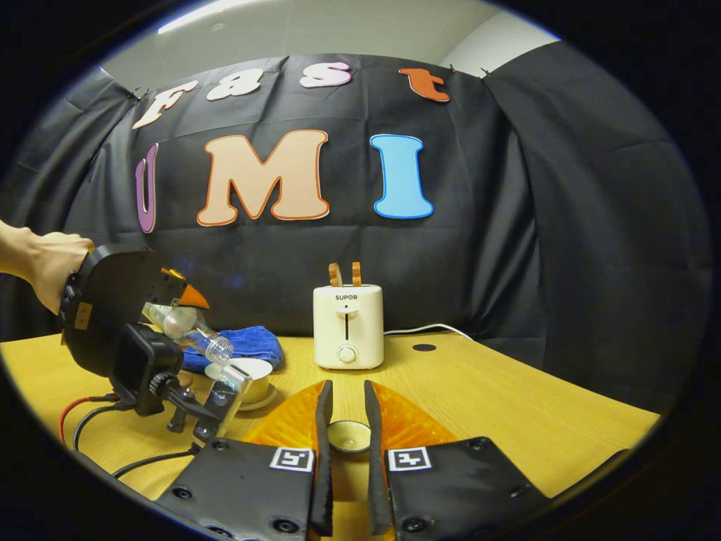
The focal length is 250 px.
From the viewpoint of this photo, the spot at pixel column 239, row 109 is 60 cm away.
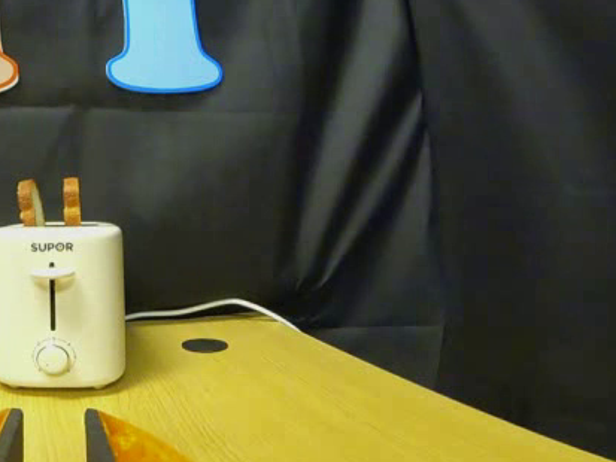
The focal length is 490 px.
From the viewpoint of this photo, the spot at pixel column 205, row 295 is 69 cm away.
